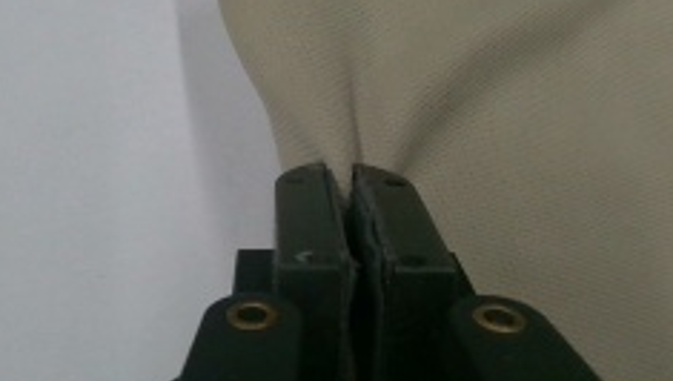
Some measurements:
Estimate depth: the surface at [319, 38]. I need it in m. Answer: 0.138
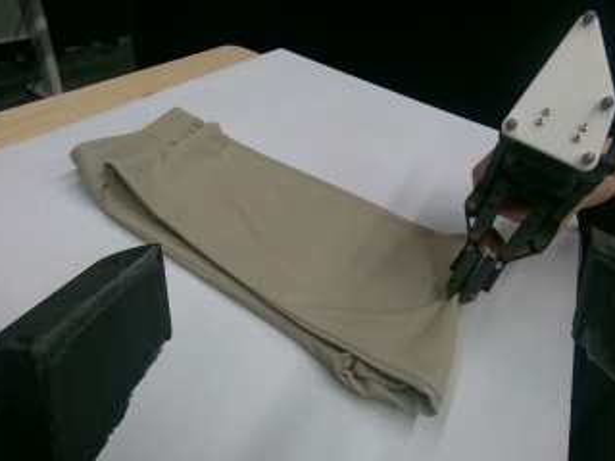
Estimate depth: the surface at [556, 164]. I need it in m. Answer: 0.247
